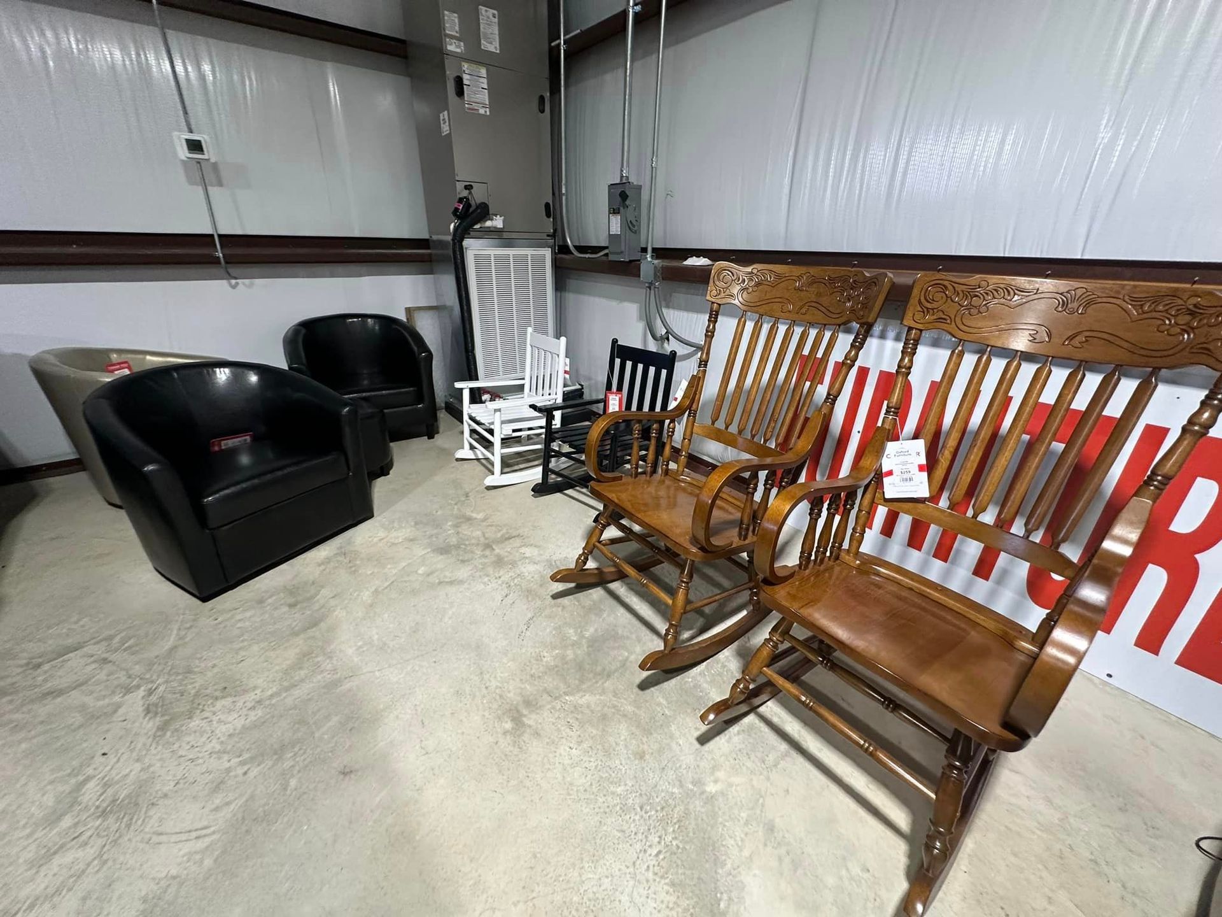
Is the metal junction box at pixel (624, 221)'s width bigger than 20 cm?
Nope.

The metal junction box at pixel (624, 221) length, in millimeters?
286 mm.

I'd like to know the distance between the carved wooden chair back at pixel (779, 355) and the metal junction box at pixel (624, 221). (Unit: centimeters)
102.6 cm.

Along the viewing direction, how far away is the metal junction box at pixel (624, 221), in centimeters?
208.5 cm.

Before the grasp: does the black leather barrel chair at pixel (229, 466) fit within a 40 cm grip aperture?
Nope.

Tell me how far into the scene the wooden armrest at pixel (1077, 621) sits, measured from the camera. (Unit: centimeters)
78.1 cm.

